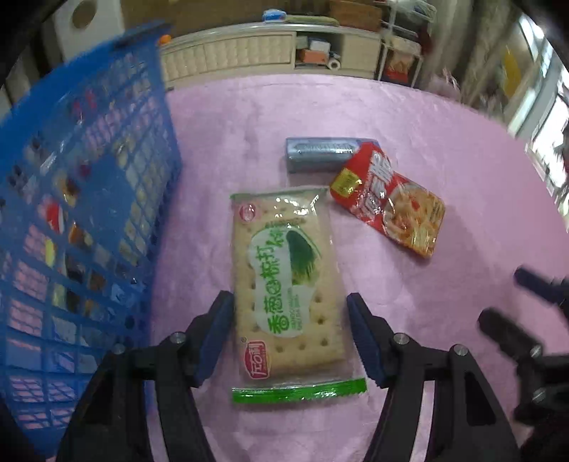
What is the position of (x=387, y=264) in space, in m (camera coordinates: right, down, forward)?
(0.060, 0.016, 0.122)

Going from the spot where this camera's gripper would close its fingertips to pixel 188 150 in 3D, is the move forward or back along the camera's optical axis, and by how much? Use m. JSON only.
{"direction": "forward", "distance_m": 0.038}

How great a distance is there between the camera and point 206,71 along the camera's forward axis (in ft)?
3.21

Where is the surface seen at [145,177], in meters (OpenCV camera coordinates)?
(-0.083, -0.035, 0.104)

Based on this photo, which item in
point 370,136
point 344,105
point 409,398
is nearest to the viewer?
point 409,398

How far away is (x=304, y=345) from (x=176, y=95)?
1.102 feet

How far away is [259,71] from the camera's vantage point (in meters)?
1.05

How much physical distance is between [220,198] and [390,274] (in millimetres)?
120

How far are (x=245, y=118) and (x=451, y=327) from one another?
0.806 ft

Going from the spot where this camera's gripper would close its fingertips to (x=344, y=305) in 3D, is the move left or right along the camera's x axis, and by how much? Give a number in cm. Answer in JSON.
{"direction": "right", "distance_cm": 2.8}

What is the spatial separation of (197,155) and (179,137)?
0.04 metres

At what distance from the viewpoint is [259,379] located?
3.18 inches

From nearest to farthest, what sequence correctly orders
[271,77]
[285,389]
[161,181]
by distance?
[285,389] < [161,181] < [271,77]

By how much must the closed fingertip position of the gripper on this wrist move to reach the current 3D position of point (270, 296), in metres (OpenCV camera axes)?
(-0.007, -0.008, -0.035)

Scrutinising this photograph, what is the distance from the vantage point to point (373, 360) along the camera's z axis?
0.206 feet

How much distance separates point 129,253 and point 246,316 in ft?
0.22

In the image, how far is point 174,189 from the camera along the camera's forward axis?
5.79 inches

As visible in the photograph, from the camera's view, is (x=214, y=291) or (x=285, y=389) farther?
(x=214, y=291)

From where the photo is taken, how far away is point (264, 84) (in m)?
0.23

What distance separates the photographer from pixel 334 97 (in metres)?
0.22

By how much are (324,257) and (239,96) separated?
224mm

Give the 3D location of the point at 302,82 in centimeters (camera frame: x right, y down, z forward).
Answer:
(2.0, -21.0, 24.0)

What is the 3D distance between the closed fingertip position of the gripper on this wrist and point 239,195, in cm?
7.0

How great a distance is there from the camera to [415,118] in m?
0.21

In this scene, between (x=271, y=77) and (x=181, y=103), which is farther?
(x=271, y=77)

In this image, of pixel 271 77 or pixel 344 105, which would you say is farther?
pixel 271 77

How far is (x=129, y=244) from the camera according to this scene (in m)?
0.09
